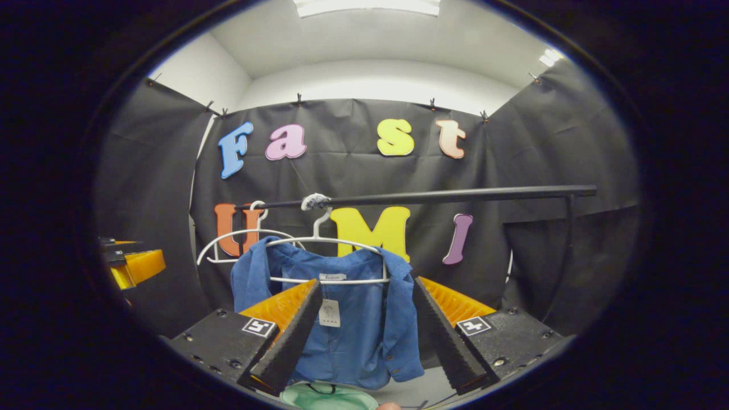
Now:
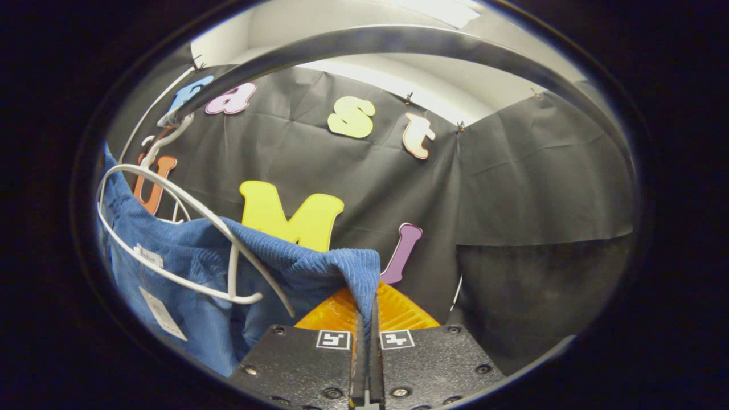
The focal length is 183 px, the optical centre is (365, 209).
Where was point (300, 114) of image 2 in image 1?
[353, 146]
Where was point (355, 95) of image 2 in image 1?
[390, 117]
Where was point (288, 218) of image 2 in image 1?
[371, 230]
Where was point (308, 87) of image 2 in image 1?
[348, 118]
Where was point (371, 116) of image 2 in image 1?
[409, 133]
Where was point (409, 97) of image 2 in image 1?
[432, 102]
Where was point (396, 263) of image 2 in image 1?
[456, 247]
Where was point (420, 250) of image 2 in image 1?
[473, 233]
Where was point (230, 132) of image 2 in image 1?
[303, 174]
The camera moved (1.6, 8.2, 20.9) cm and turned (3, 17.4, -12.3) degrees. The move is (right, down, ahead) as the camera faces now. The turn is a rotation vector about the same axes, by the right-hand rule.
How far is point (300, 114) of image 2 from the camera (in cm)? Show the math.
Same point in image 1: (353, 146)
Lens distortion: too large to triangulate
Estimated depth ≈ 57.0 cm
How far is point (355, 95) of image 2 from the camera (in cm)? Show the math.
Same point in image 1: (390, 117)
Lens distortion: too large to triangulate
Estimated depth ≈ 68.6 cm
